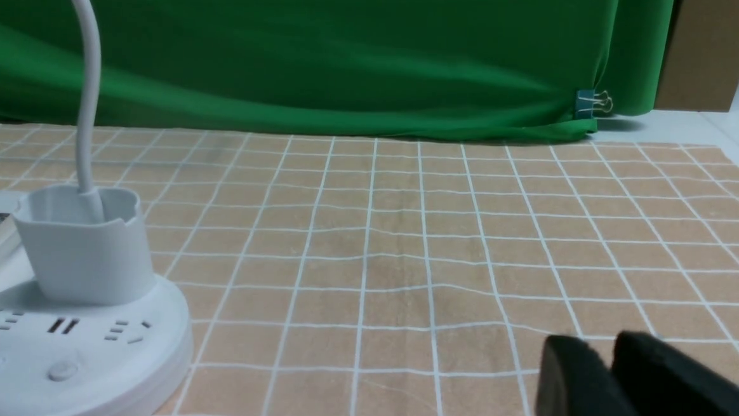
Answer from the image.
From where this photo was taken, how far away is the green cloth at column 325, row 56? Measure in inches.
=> 23.5 in
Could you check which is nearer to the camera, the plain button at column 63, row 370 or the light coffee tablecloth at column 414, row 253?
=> the plain button
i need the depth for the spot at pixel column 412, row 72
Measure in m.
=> 0.596 m
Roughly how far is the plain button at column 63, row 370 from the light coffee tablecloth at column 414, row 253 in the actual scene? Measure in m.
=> 0.239 m
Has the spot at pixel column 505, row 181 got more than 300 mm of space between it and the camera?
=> yes
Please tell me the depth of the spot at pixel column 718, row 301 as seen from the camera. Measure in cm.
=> 38.5 cm
